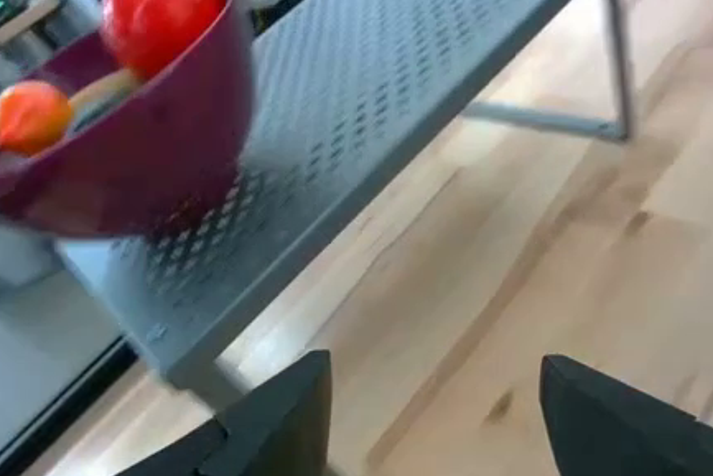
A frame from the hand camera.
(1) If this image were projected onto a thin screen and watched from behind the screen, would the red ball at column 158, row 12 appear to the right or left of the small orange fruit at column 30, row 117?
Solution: Left.
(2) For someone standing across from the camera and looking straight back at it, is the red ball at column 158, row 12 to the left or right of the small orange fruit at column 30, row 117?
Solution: Left.
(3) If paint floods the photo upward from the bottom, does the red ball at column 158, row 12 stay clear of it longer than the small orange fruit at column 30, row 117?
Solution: Yes.
